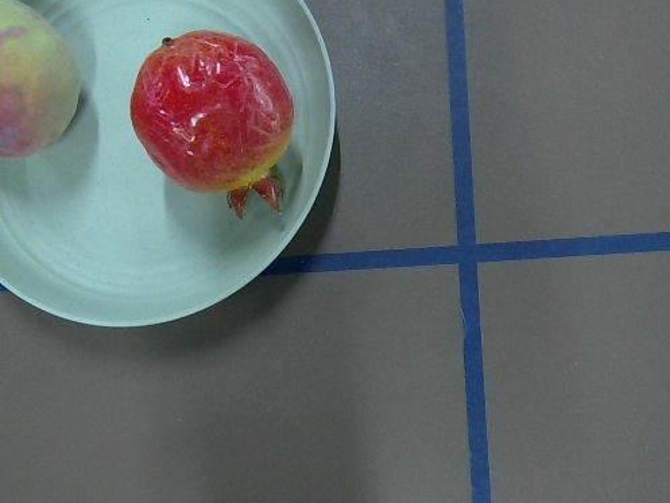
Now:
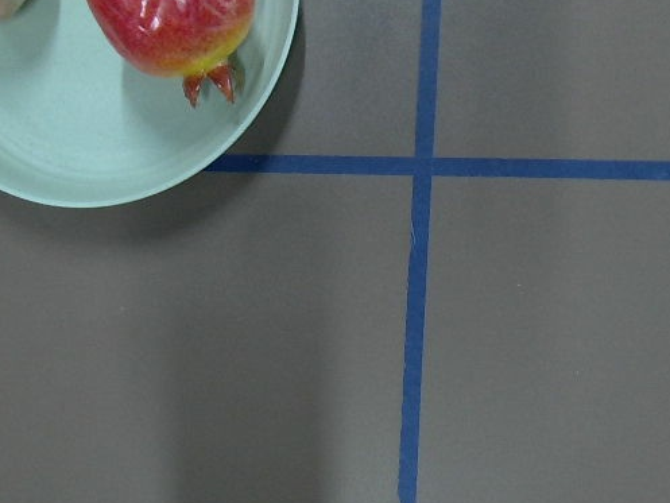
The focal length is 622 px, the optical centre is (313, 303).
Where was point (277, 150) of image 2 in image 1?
[321, 249]
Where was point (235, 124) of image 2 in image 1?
[281, 231]
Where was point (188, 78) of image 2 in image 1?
[233, 192]
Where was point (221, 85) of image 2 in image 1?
[266, 195]
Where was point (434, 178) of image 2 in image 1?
[480, 265]
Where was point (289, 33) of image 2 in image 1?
[328, 140]
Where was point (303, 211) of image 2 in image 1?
[353, 307]
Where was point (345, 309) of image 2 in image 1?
[404, 401]
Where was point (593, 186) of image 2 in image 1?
[639, 259]
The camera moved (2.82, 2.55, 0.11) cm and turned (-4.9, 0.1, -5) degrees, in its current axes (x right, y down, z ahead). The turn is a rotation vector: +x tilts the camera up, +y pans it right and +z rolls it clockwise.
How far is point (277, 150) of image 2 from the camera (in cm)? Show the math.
In image 1: (321, 249)
Lens distortion: small
Corrected for the turn = (321, 249) rotated by (4.9, -0.1, 5) degrees = (327, 196)
Shift in x = 327 - 277 = 50 px
Pixels from centre = 327 - 313 = 14 px
Depth = (focal length * move right - pixels from centre * move ahead) / shift = (622 * 2.82 - 14 * 0.11) / 50 = (1754.04 - 1.54) / 50 = 1752.5 / 50 = 35.0 cm
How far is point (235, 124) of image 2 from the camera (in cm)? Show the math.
In image 1: (281, 231)
Lens distortion: small
Corrected for the turn = (281, 231) rotated by (4.9, -0.1, 5) degrees = (288, 174)
Shift in x = 288 - 235 = 53 px
Pixels from centre = 288 - 313 = -25 px
Depth = (focal length * move right - pixels from centre * move ahead) / shift = (622 * 2.82 - (-25) * 0.11) / 53 = (1754.04 - (-2.75)) / 53 = 1756.79 / 53 = 33.1 cm
